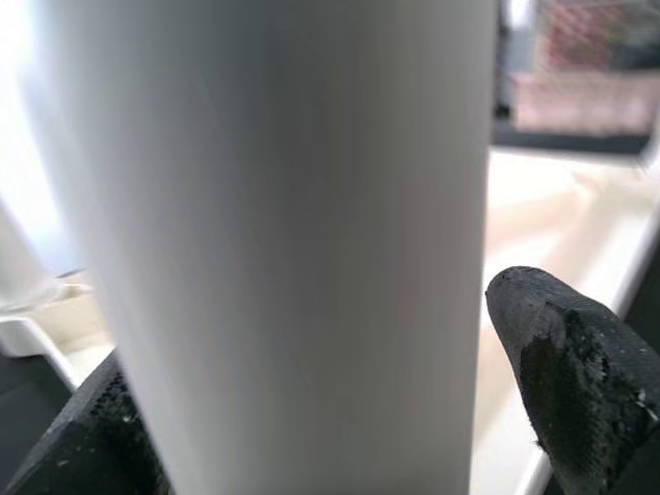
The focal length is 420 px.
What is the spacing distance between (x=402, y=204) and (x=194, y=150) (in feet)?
0.08

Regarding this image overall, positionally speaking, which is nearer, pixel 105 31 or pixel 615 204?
pixel 105 31

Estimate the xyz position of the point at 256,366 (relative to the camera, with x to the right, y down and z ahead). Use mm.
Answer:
(-9, 15, 54)

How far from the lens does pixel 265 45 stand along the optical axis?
0.04 metres

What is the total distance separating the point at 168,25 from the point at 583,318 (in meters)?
0.07

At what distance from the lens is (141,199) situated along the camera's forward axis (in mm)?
47

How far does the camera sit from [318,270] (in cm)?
4.9

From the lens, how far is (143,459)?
65 millimetres

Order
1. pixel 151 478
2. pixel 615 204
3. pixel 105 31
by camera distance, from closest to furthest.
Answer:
pixel 105 31
pixel 151 478
pixel 615 204

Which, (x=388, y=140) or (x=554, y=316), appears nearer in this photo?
(x=388, y=140)

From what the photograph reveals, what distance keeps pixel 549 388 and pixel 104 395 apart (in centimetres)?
7.0

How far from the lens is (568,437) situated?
0.07m

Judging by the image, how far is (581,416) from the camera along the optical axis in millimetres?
64

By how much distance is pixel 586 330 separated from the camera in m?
0.07

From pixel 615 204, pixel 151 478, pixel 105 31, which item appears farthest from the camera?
pixel 615 204

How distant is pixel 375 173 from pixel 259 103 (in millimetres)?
14

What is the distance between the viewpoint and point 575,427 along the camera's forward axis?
0.07 meters

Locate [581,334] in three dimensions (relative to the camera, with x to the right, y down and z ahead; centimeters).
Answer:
(3.9, 1.3, 6.5)

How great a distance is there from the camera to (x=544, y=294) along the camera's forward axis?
7.7 cm

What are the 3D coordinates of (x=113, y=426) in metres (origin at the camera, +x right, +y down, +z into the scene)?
(-0.031, 0.026, 0.062)

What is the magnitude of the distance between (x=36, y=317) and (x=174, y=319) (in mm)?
305

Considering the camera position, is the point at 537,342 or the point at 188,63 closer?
the point at 188,63
